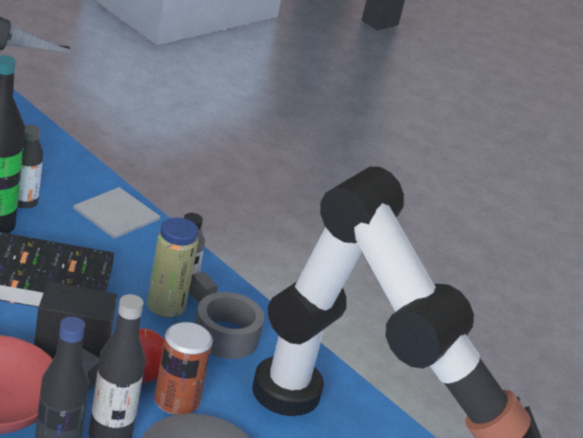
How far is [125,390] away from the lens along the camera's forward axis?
1.774 m

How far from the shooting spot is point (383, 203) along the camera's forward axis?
68.79 inches

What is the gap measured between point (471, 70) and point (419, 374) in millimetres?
1730

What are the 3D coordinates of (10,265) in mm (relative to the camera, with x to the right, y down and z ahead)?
(-431, 71, 2071)

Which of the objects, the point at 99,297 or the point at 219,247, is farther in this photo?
the point at 219,247

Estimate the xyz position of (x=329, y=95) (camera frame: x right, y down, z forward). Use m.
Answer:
(0.122, -0.399, 4.367)

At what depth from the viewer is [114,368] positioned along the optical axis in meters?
1.754

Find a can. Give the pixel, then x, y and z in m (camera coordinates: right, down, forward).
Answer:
[183, 368], at (-0.148, 0.205, 1.857)

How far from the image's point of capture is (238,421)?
192.4cm

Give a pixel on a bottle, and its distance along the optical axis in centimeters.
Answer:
(64,386), 169.2 centimeters

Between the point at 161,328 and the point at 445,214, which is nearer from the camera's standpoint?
the point at 161,328

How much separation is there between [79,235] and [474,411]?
2.656 feet

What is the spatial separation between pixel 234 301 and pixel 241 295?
16 millimetres

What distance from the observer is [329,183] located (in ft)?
12.856

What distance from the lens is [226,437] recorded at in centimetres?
187.7

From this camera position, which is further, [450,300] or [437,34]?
[437,34]

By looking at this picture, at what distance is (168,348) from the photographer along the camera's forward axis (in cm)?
185.3

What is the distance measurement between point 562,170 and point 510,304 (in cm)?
81.0

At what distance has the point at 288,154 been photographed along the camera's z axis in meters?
4.010
